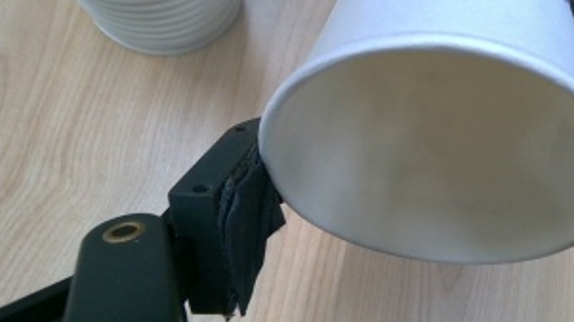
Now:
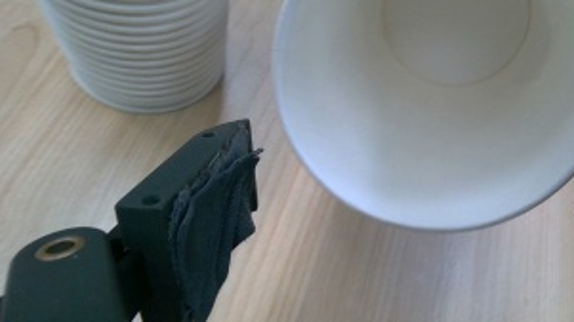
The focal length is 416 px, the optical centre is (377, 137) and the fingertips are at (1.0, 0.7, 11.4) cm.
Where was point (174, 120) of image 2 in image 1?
[202, 58]
